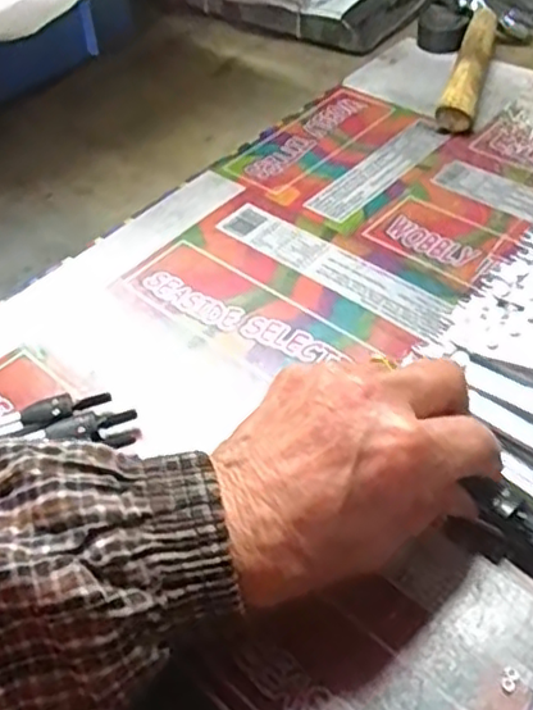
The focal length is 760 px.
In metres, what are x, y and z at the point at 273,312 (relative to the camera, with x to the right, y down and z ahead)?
(0.004, -0.023, 0.396)

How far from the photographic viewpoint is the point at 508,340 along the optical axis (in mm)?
341

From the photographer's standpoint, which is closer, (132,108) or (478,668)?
(478,668)

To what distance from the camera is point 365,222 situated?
440 millimetres

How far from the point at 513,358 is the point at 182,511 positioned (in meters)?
0.17

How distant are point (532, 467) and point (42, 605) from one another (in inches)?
7.84

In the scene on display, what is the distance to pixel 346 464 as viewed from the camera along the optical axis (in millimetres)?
241

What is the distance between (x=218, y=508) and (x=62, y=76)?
1.497 ft

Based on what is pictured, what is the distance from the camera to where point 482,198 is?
1.476 ft

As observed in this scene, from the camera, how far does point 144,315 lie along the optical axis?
0.40 m

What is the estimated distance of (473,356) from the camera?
339mm

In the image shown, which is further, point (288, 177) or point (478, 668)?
point (288, 177)

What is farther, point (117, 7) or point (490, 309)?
point (117, 7)

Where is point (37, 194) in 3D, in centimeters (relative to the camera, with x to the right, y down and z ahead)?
(-14.9, -10.5, 48.4)

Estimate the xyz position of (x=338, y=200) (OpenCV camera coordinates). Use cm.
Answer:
(4.4, -9.4, 45.6)

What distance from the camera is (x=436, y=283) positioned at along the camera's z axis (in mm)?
401

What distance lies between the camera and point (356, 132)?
50.5cm

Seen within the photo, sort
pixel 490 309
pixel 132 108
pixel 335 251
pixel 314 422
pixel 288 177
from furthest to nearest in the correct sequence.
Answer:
pixel 132 108
pixel 288 177
pixel 335 251
pixel 490 309
pixel 314 422

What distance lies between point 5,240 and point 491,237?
0.937 feet

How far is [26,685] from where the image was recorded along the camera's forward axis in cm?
22.6

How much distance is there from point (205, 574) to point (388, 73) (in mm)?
435

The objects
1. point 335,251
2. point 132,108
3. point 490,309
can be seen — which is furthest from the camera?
point 132,108

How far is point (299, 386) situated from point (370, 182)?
23.6cm
